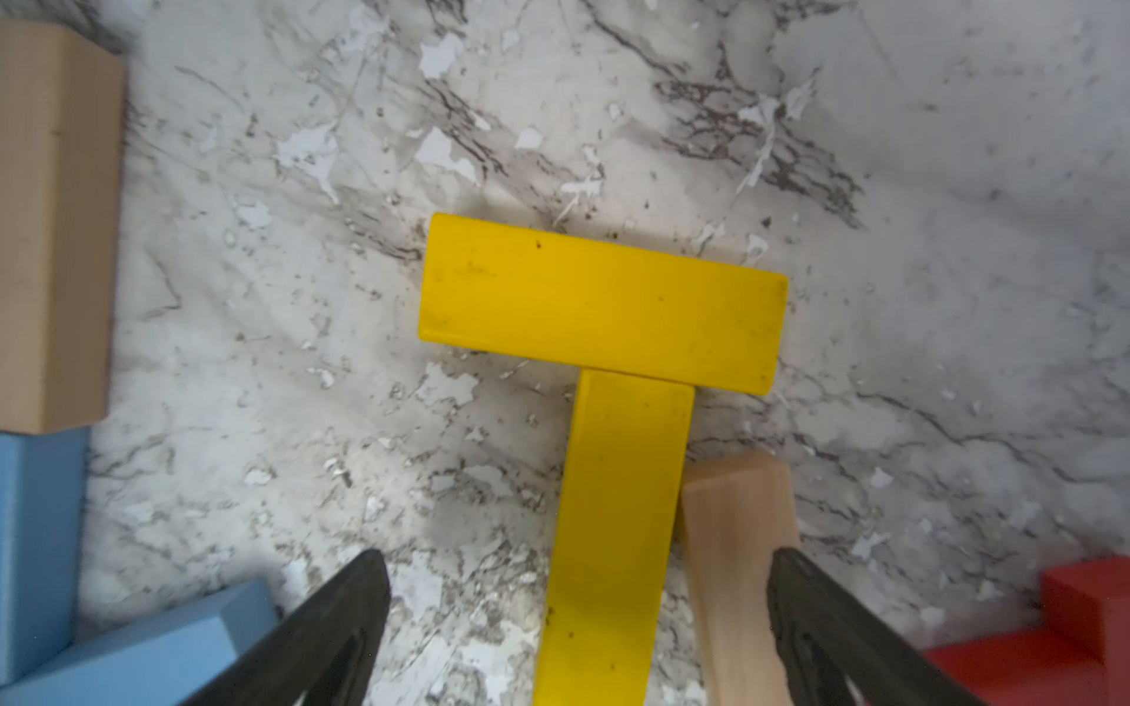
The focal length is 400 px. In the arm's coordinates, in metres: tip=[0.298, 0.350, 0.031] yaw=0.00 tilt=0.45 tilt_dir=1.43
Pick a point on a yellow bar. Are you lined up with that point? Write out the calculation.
Yellow bar: pixel (619, 490)
Where the gripper would land: (568, 559)
Error right in the picture: about 0.013 m
Error up in the picture: about 0.017 m
Picture right, in the arm's axes = (cos(yaw), sin(yaw)) = (cos(0.00), sin(0.00)) = (1.000, 0.000)
Picture up, in the arm's axes = (-sin(yaw), cos(yaw)) = (0.000, 1.000)
Move = error right * picture right + error up * picture up = 0.013 * (1.000, 0.000) + 0.017 * (0.000, 1.000) = (0.013, 0.017) m
Target = tip + move = (0.298, 0.350) + (0.013, 0.017) = (0.311, 0.367) m
Length of the move = sqrt(0.013^2 + 0.017^2) = 0.021 m
Lined up (within 0.02 m)? 0.021 >= 0.02, so no
